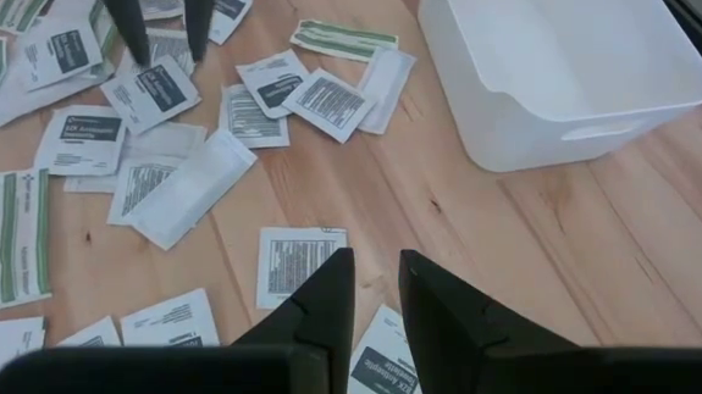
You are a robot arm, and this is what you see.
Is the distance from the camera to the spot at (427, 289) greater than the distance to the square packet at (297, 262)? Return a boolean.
false
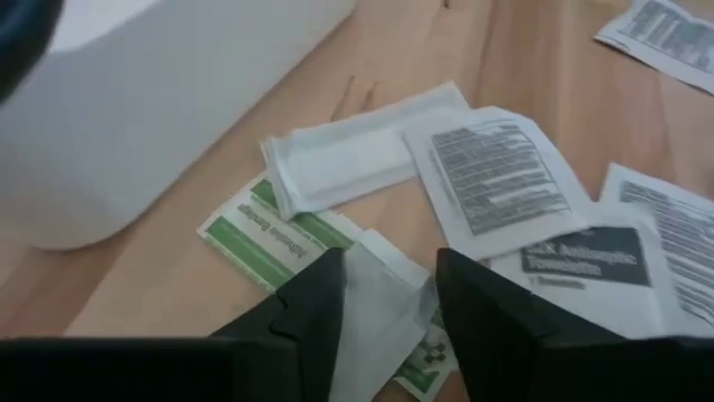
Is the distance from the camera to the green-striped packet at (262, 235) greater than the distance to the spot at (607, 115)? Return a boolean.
false
